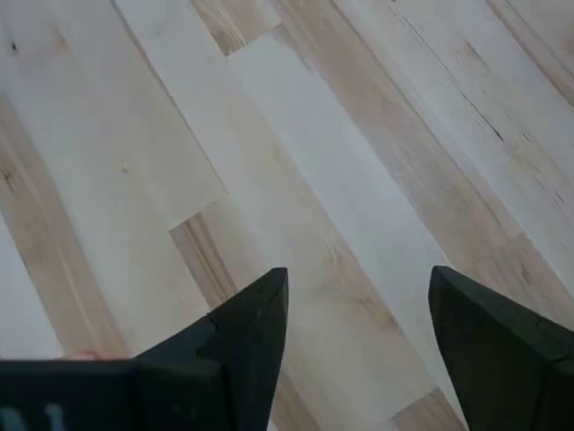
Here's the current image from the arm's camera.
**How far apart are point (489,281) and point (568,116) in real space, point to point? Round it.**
0.11 m

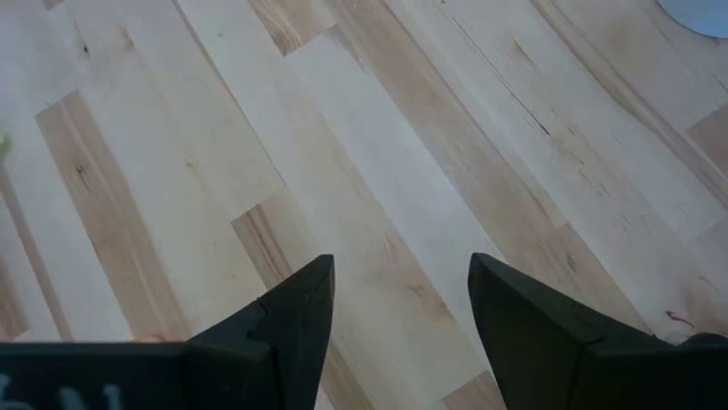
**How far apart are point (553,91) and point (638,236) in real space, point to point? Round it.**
0.10 m

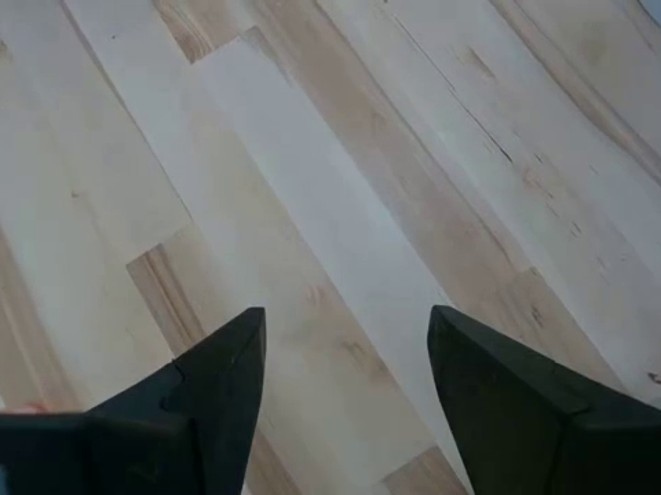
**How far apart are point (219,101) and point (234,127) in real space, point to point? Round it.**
0.02 m

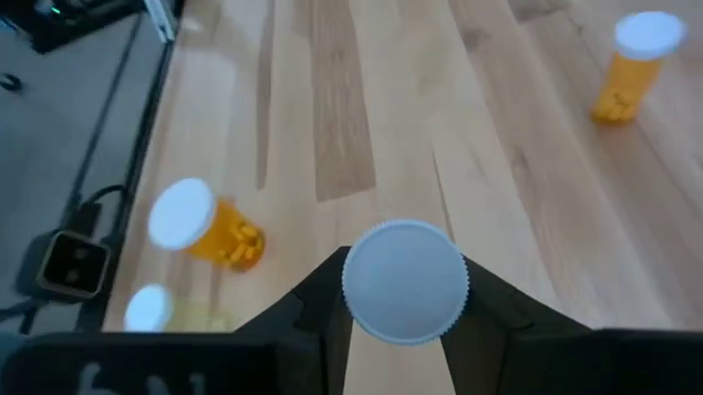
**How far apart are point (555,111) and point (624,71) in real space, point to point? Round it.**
0.05 m

